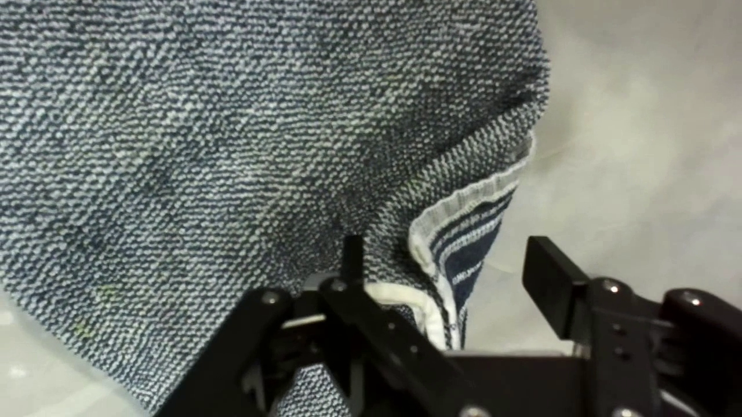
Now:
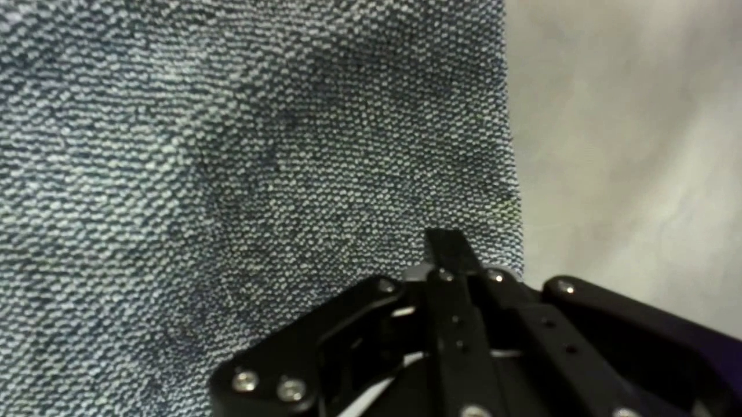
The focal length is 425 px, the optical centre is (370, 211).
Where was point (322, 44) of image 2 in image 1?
[364, 128]
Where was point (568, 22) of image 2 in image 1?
[616, 25]
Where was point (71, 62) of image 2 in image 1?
[180, 179]
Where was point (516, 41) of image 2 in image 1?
[559, 58]
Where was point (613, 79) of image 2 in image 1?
[676, 69]
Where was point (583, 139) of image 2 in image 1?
[644, 136]
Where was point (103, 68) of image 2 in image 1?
[202, 178]
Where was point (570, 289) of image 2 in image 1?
on the gripper
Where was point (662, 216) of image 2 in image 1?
out of view
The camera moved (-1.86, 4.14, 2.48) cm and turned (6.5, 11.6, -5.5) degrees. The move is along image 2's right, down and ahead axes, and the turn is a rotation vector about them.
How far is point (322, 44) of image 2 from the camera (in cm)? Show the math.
Match in image 1: (364, 128)
Lens distortion: small
Corrected for the turn = (364, 128) rotated by (-6.5, -11.6, 5.5) degrees = (283, 172)
Parallax in y = 172 - 44 = 128 px
Pixels from centre = 172 - 211 = -39 px
Depth = (focal length * move down - pixels from centre * move ahead) / parallax = (425 * 4.14 - (-39) * 2.48) / 128 = (1759.5 - (-96.72)) / 128 = 1856.22 / 128 = 14.5 cm
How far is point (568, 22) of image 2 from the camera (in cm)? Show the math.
Match in image 1: (616, 25)
Lens distortion: small
Corrected for the turn = (616, 25) rotated by (-6.5, -11.6, 5.5) degrees = (517, 111)
Parallax in y = 111 - 22 = 89 px
Pixels from centre = 111 - 211 = -100 px
Depth = (focal length * move down - pixels from centre * move ahead) / parallax = (425 * 4.14 - (-100) * 2.48) / 89 = (1759.5 - (-248)) / 89 = 2007.5 / 89 = 22.6 cm
